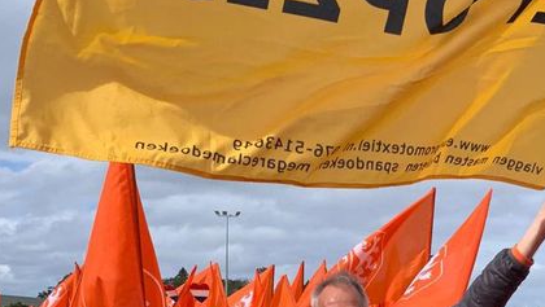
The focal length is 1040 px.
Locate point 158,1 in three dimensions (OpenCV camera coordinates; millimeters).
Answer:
(-422, -566, 3920)

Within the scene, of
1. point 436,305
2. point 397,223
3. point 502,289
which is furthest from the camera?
point 397,223

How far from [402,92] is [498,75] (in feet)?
1.40

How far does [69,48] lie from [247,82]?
0.67 metres

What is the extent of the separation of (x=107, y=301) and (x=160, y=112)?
2.41m

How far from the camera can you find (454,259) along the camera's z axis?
820cm

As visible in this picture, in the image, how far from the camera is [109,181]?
6.14 metres

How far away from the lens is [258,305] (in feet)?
46.7

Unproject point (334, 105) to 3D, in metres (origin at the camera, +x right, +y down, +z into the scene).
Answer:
(0.24, -0.19, 4.07)

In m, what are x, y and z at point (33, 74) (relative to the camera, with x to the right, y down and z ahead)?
(-0.85, -0.28, 3.78)

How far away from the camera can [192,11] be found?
13.0 feet

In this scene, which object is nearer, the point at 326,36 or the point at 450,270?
the point at 326,36

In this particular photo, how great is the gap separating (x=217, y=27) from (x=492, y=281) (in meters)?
1.40

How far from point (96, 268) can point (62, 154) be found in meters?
2.50

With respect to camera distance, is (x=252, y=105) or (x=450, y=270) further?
(x=450, y=270)

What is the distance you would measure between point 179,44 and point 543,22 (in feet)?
4.89

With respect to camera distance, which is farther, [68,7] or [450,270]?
[450,270]

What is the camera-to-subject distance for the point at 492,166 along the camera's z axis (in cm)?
415

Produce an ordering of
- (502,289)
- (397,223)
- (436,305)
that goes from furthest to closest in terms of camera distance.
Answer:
(397,223) → (436,305) → (502,289)

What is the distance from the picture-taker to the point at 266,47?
159 inches

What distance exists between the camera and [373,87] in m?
4.10

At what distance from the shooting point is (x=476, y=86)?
4223mm

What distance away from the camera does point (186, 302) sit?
12.4m
